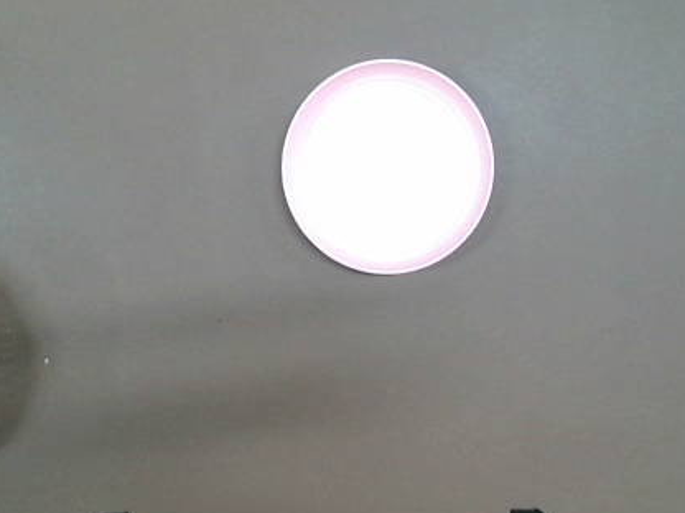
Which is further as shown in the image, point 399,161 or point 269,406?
point 269,406

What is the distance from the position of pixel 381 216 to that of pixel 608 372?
277 mm

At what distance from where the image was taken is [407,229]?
0.608 meters

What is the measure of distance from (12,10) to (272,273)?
0.348 meters

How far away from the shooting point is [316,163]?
1.989 feet

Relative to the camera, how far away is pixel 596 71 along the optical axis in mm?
598

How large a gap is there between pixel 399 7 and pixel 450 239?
0.221 metres

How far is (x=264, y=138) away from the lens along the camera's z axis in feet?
2.032

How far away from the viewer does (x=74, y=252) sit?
2.097 feet

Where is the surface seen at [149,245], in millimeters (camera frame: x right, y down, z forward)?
(-190, -10, 635)

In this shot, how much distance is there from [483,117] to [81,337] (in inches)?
17.82

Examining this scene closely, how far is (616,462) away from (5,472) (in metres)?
0.636

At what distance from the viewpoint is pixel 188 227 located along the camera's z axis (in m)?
0.631

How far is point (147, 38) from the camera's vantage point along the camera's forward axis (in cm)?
61.6

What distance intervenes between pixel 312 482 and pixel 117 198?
34.7 cm

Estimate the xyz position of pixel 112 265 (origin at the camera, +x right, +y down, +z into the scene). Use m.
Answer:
(-0.227, 0.009, 0.638)

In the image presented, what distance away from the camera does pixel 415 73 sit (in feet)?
1.927

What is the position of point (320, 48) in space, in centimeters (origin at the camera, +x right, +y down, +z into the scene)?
(-2.0, -19.5, 60.9)

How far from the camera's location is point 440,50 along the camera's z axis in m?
0.604

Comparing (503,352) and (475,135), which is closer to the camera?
(475,135)
